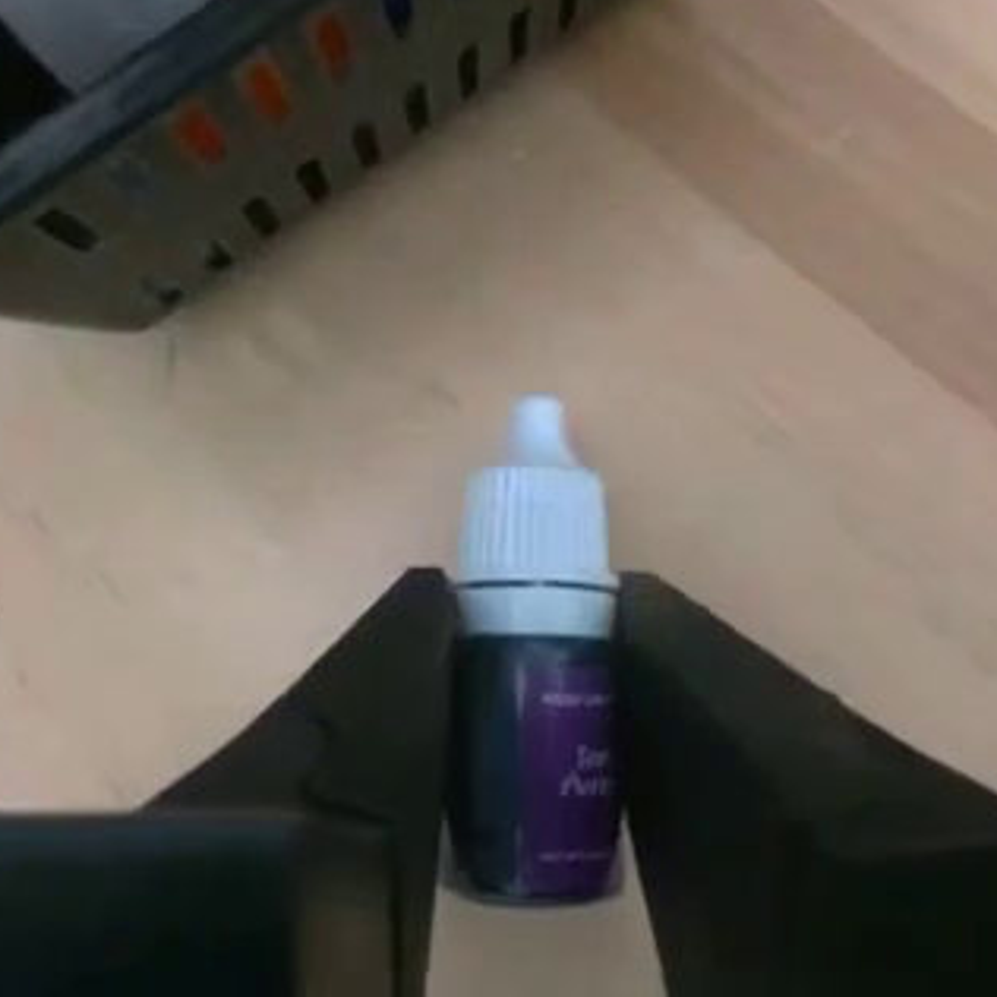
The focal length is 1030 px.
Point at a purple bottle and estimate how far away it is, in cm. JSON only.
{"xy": [541, 689], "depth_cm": 9.0}
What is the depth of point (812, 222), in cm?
11.2
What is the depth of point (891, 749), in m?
0.068
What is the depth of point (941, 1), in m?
0.115
